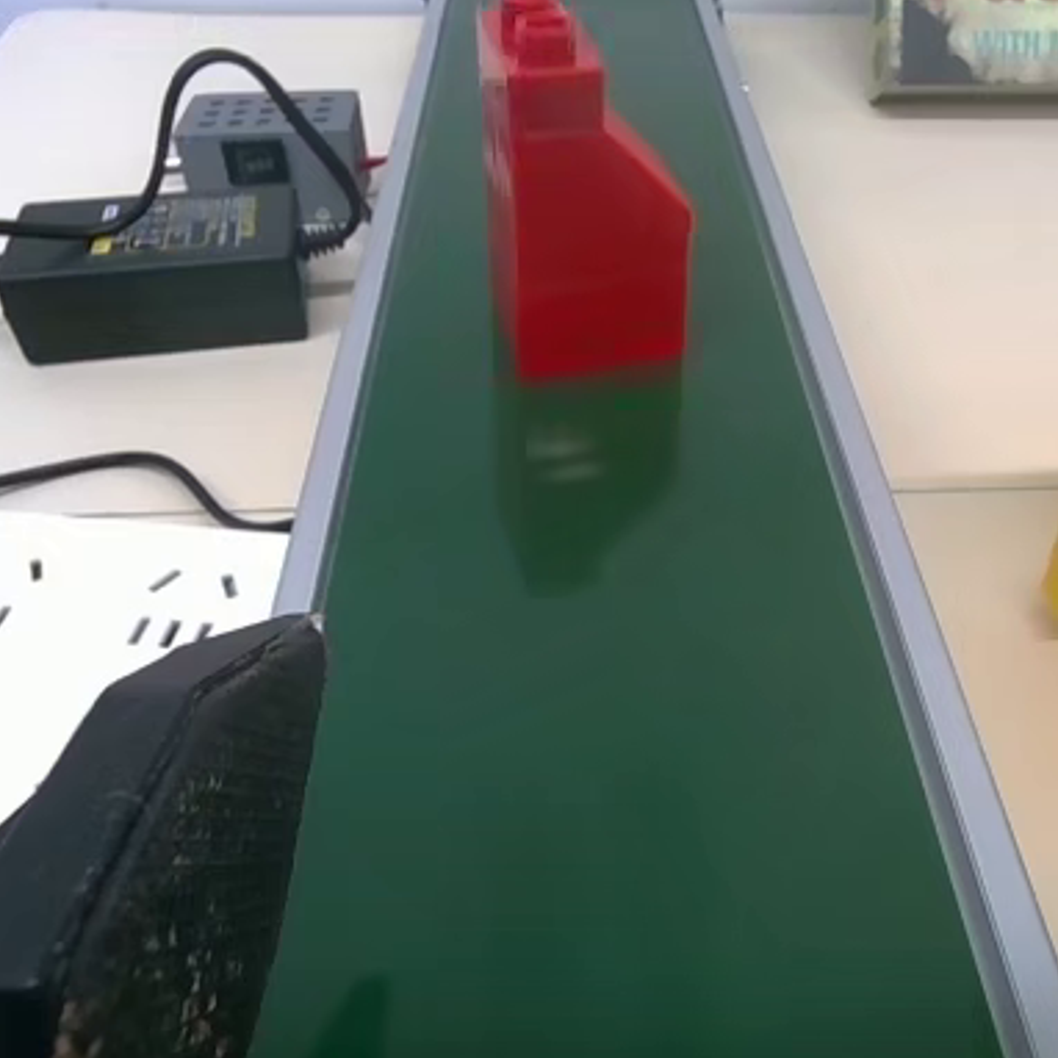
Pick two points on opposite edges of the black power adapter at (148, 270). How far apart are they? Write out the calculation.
Real size ≈ 4.3 cm
Opposite edges: (144, 219), (156, 351)
Apparent size = √((156 - 144)² + (351 - 219)²) = 133 px
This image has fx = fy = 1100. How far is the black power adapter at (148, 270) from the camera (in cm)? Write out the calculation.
Distance from the camera = focal length × real size / apparent size = 1100 × 4.3 / 133 = 35.6 cm
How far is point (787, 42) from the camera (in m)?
0.565
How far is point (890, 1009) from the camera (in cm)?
12.3
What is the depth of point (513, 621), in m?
0.170
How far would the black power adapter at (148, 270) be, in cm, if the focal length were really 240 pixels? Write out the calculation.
Distance from the camera = focal length × real size / apparent size = 240 × 4.3 / 133 = 7.8 cm
